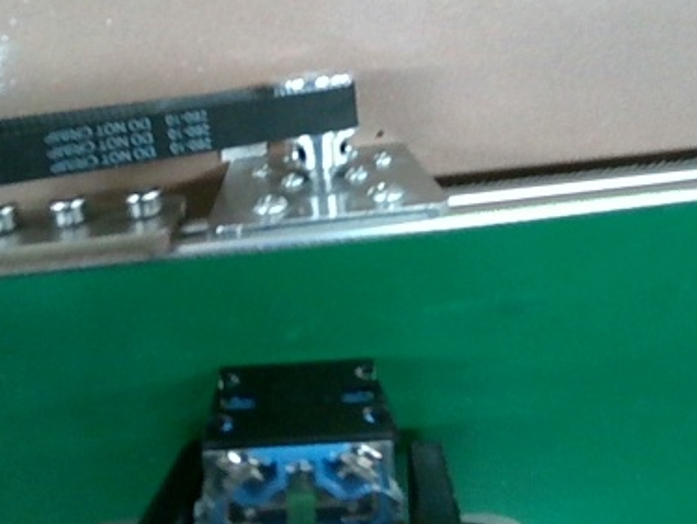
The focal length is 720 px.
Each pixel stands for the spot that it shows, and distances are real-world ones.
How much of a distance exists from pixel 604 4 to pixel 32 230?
6.36 inches

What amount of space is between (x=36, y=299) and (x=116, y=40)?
0.082 m

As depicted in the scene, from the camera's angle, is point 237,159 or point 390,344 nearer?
point 390,344

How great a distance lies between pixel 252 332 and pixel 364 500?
4.0cm

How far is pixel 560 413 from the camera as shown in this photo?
0.531 ft

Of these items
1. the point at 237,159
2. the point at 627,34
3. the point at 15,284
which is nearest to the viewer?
the point at 15,284

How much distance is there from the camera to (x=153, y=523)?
0.130m

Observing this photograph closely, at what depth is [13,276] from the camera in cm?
14.1

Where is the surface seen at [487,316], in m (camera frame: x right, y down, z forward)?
(0.029, 0.011, 0.152)

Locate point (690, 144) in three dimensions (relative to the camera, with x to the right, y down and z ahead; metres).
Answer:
(0.105, -0.036, 0.218)

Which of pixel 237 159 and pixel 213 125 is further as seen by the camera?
pixel 237 159

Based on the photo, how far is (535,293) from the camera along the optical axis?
0.496 ft

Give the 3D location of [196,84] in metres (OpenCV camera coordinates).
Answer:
(-0.042, -0.049, 0.197)

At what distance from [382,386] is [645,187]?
0.070 meters

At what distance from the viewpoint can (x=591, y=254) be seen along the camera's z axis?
14.9 centimetres

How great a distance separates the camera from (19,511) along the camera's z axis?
16.0cm

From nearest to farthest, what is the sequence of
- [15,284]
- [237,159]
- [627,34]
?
1. [15,284]
2. [237,159]
3. [627,34]

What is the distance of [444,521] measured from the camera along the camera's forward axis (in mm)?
128

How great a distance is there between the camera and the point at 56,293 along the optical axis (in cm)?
14.3

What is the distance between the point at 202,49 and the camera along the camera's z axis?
19.3 centimetres

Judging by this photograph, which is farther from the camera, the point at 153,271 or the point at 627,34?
the point at 627,34

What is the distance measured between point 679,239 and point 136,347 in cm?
11.4

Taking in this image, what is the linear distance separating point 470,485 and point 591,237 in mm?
62
